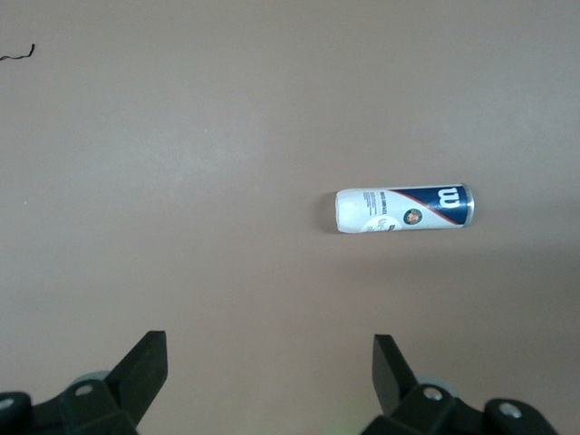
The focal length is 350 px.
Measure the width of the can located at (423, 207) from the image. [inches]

~2.7 in

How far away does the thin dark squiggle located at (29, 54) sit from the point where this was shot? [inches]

~24.5 in

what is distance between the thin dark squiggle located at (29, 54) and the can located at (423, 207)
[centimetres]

~73.5 cm

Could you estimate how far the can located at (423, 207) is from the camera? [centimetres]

~56.0 cm

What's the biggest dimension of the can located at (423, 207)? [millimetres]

~220 mm

